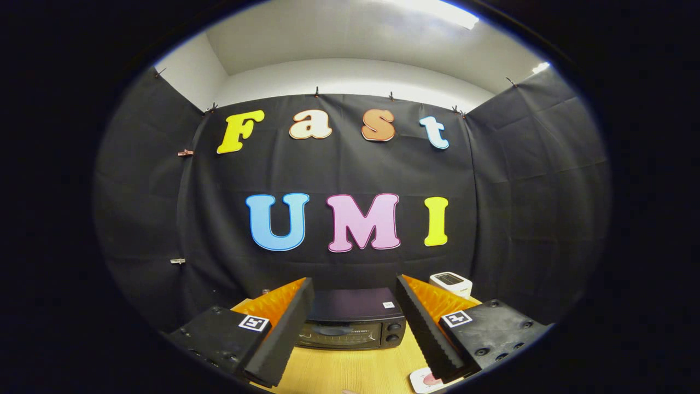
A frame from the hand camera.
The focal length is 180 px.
the depth at the black toaster oven located at 353,320, in meters? Leave out the unit.
Answer:
0.375
How far away from the viewer does the spot at pixel 264,262 sit, in meters? Leave out the unit.
Answer:
0.773
depth check: the spot at pixel 216,192 beyond the spot at pixel 408,138?
Answer:
No.
Checking: how far is the spot at pixel 301,180 from my camera right now, in meters? Leave out the unit.
Answer:
0.886
Depth estimate for the spot at pixel 236,108, please. Use meters. Leave out the unit.
Answer:
0.904
How far is it from the spot at pixel 301,180 over to the black toaster oven located at 353,320, in meters? Leave out the unit.
Answer:
0.757
Give the 3D distance separating the spot at pixel 253,215 and the spot at pixel 441,160. Use meters. Leave out the unit.
Answer:
1.183
From where this photo was taken, how far away is the spot at pixel 253,215, in meters? Leave out the unit.
Answer:
0.810
